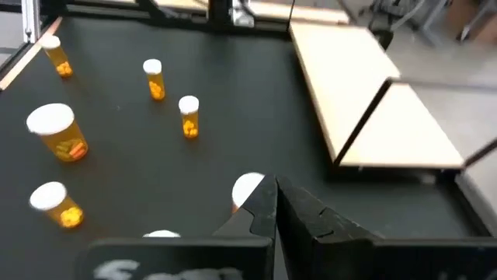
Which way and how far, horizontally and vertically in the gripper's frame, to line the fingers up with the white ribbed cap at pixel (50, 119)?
The sideways and vertical offset from the gripper's axis to the white ribbed cap at pixel (50, 119) is 24.7 cm to the left and 2.4 cm down.

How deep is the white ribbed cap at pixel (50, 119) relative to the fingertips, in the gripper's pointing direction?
The white ribbed cap at pixel (50, 119) is 18.9 cm ahead.

